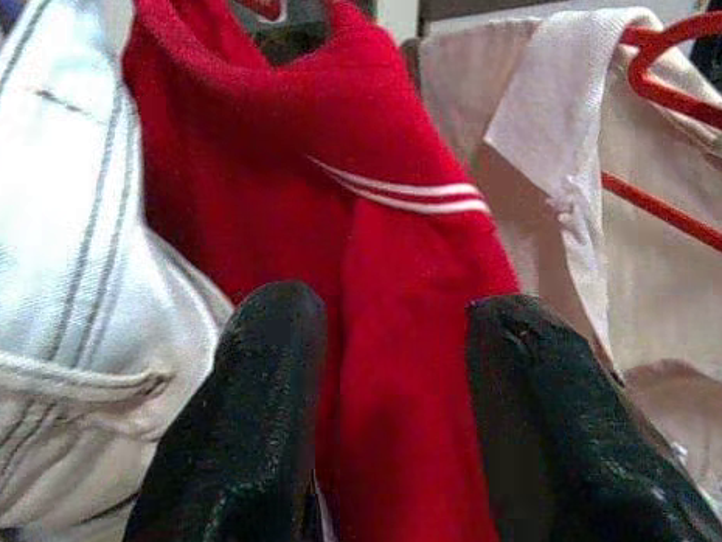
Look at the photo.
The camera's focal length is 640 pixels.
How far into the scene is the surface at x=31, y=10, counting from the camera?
13.9 cm
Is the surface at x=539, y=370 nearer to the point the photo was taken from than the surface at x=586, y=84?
yes
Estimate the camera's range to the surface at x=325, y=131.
21.1 cm
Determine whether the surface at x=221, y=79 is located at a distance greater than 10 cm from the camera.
yes
